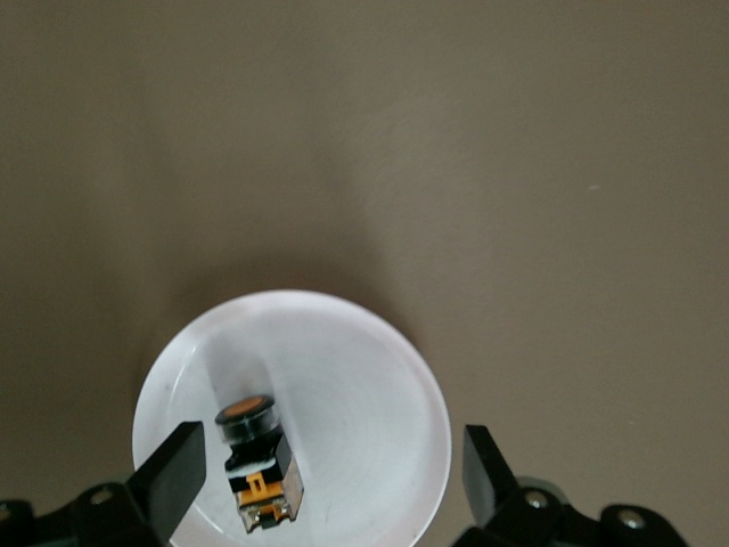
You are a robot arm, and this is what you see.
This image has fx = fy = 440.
1. depth from camera for the switch at column 256, row 457
23.6 centimetres.
2. Tell me the distance from the viewpoint to pixel column 25, row 457.
27.4 centimetres.
3. How far is pixel column 444, row 239 from where the picture was taken?
26.4 centimetres.
4. What's the camera depth reading for pixel column 376, row 505?
27.0 centimetres.
5. Taking 50 centimetres as the threshold, is pixel column 84, row 78 beyond it from the camera?
No.
